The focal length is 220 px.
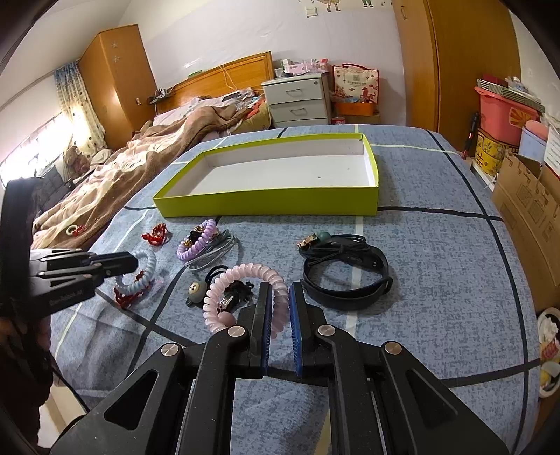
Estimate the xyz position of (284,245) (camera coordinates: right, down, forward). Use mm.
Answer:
(5, 9, 192)

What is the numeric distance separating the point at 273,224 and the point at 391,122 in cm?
179.4

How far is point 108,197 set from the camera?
22.53 inches

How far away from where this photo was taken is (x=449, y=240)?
0.486 feet

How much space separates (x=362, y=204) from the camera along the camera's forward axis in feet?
0.611

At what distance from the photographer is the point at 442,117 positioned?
0.670m

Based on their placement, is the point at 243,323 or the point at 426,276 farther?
the point at 426,276

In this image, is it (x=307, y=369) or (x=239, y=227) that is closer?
(x=307, y=369)

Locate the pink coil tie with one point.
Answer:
[252, 271]

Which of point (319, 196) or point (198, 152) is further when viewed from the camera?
point (198, 152)

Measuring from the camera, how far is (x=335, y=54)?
119.0cm

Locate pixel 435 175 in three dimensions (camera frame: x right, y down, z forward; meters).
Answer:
(0.204, -0.077, 0.217)

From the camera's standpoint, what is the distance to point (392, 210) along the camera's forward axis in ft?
0.632

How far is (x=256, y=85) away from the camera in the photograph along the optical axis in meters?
1.464

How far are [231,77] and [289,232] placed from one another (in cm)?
191.6

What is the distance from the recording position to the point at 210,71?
147.9 centimetres

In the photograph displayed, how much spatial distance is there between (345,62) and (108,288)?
187.7 cm

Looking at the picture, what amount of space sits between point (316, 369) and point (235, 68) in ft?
6.669
